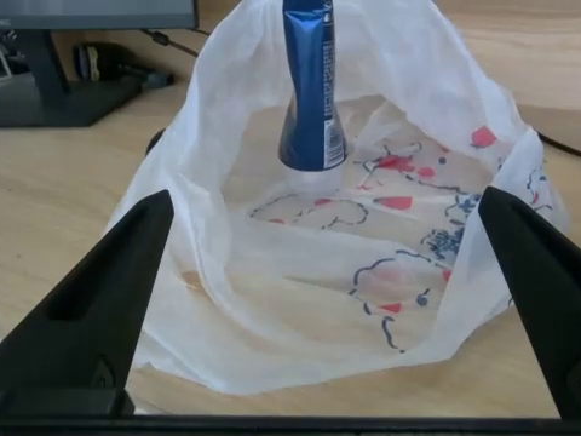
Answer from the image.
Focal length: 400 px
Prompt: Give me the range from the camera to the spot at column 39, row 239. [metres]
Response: 0.309 m, roughly.

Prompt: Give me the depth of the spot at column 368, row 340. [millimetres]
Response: About 195 mm from the camera.

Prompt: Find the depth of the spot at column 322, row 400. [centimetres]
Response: Looks like 18.2 cm.

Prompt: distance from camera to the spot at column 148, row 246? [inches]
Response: Looks like 4.0 in.

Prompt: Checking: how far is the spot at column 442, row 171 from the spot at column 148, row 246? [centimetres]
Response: It comes to 31.3 cm.

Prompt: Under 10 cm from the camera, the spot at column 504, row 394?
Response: no

